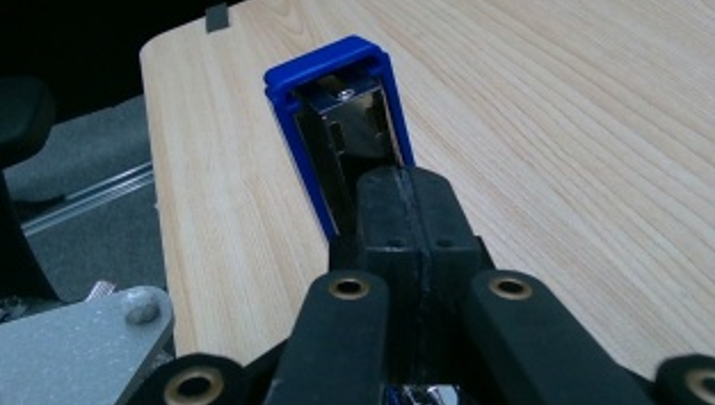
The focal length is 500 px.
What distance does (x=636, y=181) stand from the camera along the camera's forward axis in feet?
0.729

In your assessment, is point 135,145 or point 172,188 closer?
point 172,188

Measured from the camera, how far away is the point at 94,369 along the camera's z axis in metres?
0.070

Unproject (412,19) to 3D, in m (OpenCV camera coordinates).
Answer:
(0.040, -0.135, 0.359)

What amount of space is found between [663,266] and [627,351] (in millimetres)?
40

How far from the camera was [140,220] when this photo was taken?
1231 millimetres

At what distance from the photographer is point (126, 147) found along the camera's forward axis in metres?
1.456

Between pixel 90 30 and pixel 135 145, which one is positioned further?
pixel 135 145

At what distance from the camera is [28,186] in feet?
4.670

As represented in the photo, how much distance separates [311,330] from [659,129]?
23.8cm

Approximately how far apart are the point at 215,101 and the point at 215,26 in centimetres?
11.7

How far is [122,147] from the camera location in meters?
1.461

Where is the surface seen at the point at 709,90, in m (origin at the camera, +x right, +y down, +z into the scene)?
(0.179, -0.057, 0.249)

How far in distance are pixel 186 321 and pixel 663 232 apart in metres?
0.208

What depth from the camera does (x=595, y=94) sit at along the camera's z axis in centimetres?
26.5

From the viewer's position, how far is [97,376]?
0.069 meters

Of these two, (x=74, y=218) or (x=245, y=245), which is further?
(x=74, y=218)
